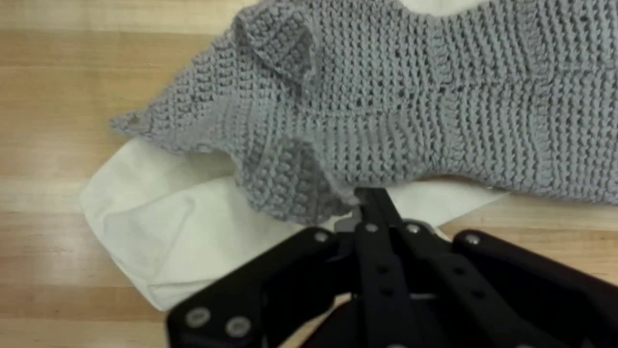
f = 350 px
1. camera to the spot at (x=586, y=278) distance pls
Around 102 mm.
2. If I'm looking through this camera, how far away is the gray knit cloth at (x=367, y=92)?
Around 241 mm.
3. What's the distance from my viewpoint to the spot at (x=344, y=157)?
Around 224 mm.
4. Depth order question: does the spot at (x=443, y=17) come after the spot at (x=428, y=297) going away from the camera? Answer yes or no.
Yes.
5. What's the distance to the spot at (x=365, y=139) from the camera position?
Around 227 mm.
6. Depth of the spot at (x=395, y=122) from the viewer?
Around 231 mm.
